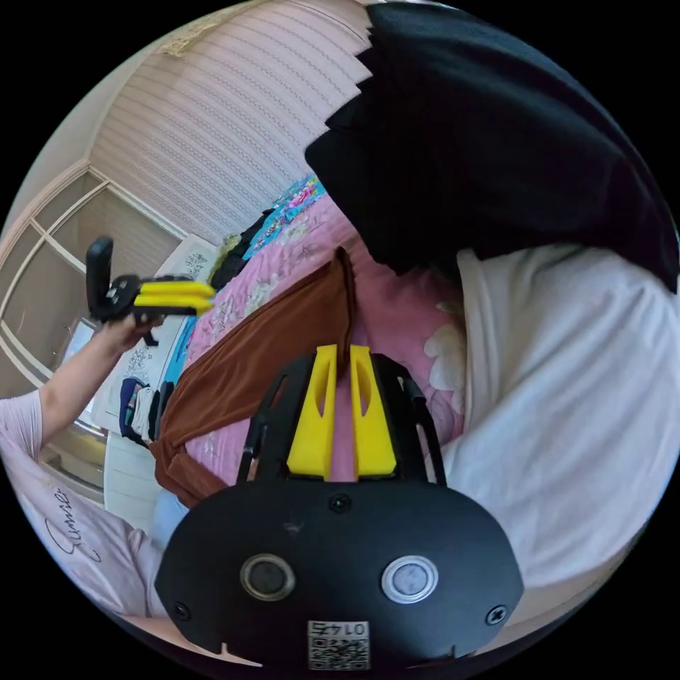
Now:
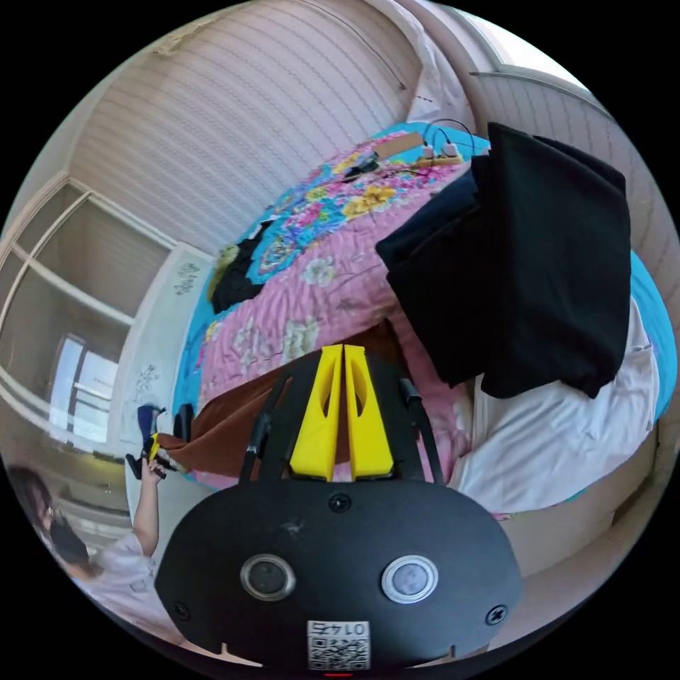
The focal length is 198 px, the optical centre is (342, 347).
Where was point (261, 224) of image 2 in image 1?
[263, 213]
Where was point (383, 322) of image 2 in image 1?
[336, 253]
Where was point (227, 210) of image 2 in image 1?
[236, 203]
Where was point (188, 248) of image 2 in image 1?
[198, 240]
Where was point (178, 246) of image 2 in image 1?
[189, 238]
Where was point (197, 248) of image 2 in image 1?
[206, 240]
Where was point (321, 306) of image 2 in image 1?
[285, 260]
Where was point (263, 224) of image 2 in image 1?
[264, 213]
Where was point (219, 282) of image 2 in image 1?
[219, 267]
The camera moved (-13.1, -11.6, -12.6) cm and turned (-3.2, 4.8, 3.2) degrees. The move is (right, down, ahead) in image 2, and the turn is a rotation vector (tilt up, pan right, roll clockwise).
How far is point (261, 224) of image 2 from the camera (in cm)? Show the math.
Match in image 1: (263, 213)
Lens distortion: too large to triangulate
Estimated depth ~ 116.9 cm
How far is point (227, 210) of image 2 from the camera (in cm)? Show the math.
Match in image 1: (236, 203)
Lens distortion: too large to triangulate
Estimated depth ~ 135.7 cm
